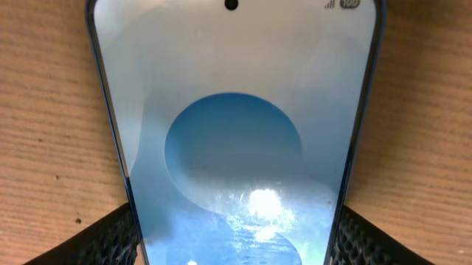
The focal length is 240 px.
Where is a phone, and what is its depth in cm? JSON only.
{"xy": [237, 76], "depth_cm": 6.8}
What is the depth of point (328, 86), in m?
0.068
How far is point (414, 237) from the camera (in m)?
0.101
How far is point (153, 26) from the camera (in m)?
0.064
